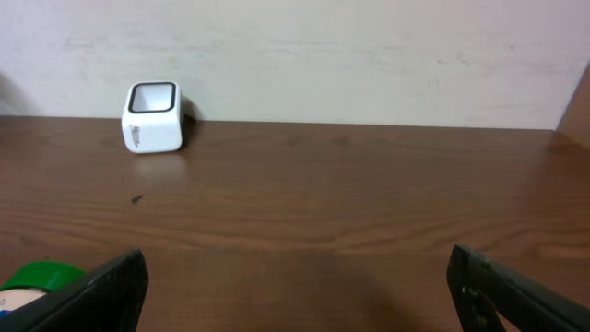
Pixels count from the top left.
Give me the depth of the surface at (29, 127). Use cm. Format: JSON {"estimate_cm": 57}
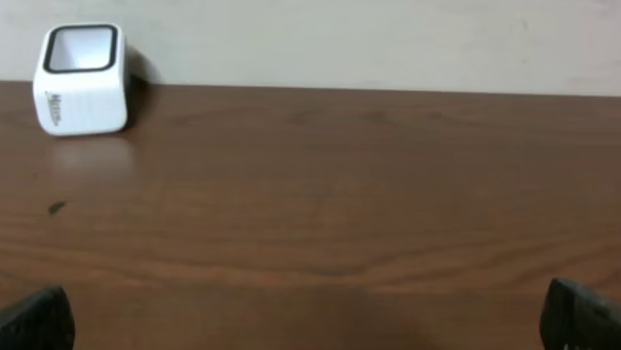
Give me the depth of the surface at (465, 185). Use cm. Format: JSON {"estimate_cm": 43}
